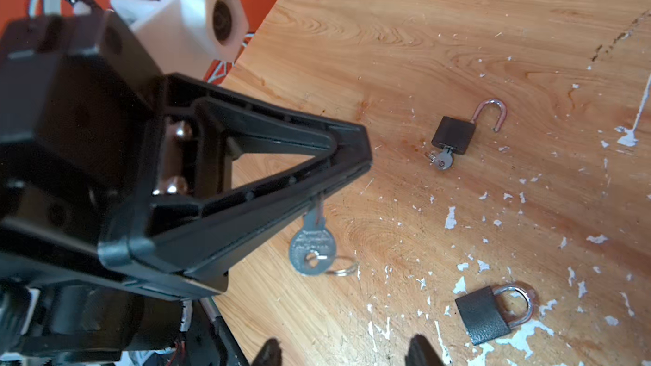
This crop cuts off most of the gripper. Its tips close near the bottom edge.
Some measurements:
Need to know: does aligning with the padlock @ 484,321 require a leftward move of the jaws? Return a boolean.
False
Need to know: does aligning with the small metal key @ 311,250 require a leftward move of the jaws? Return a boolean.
True
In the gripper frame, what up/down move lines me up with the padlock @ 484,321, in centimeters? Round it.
Down by 10 cm.
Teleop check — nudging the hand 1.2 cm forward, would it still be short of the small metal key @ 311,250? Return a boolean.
True
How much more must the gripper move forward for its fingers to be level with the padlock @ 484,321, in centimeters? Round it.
9 cm.
